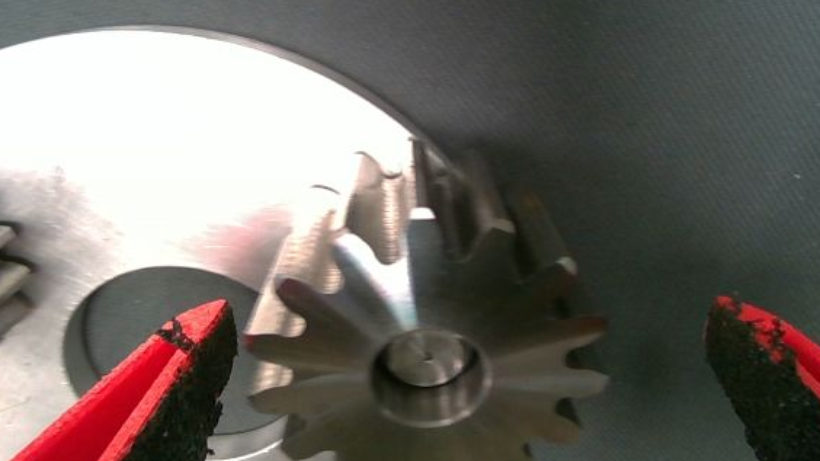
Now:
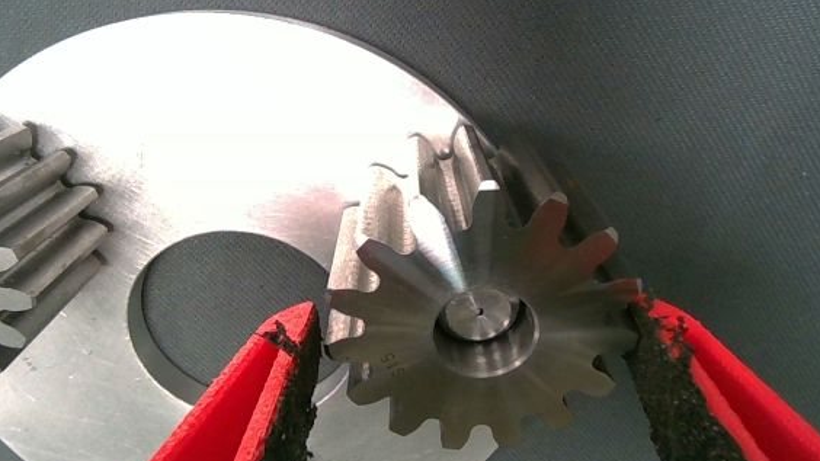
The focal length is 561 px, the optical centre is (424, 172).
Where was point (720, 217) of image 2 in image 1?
[706, 227]
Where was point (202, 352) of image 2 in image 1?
hidden
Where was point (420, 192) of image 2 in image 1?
[346, 223]
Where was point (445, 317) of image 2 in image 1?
[387, 362]
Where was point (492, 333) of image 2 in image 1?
[443, 379]
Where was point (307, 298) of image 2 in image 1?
hidden
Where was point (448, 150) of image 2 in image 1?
[397, 168]
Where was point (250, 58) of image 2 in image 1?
[169, 79]
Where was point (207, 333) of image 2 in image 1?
hidden
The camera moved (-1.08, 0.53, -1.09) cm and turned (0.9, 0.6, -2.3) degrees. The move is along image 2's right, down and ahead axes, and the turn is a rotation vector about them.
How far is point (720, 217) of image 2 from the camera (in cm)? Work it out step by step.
Same point in image 1: (706, 227)
Lens distortion: small
With the camera's turn undone = (706, 227) rotated by (-0.9, -0.6, 2.3) degrees = (697, 247)
Shift in y = 247 - 217 = 30 px
Pixels from centre = 247 - 172 = 75 px
Depth = (focal length * move down - pixels from centre * move ahead) / shift = (561 * 0.53 - 75 * (-1.09)) / 30 = (297.33 - (-81.75)) / 30 = 379.08 / 30 = 12.6 cm
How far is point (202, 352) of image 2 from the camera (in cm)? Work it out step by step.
Same point in image 1: hidden, so can't triangulate
Estimated depth ~ 13.4 cm
